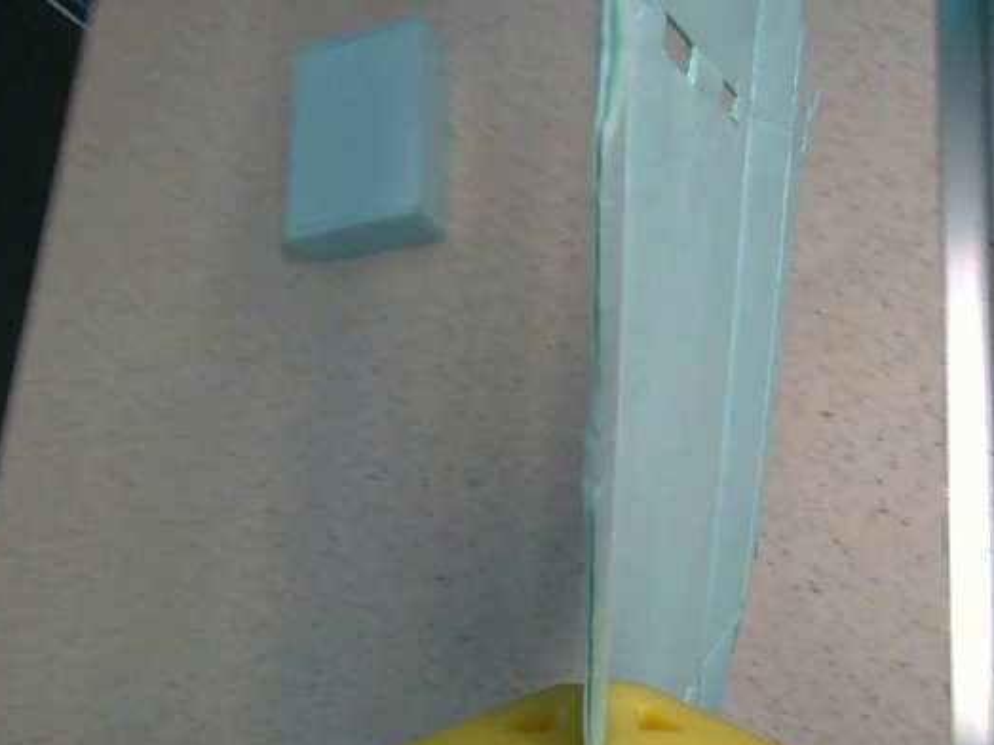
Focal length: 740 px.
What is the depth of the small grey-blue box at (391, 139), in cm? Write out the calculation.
Real span ≈ 11.0 cm
Opposite edges: (291, 137), (447, 141)
Span in the image = √((447 - 291)² + (141 - 137)²) = 156 px
Distance = focal length · real span / span in the image = 740 · 11.0 / 156 = 52.2 cm
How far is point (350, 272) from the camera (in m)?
0.54
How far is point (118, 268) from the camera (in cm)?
59.7
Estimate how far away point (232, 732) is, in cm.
49.1
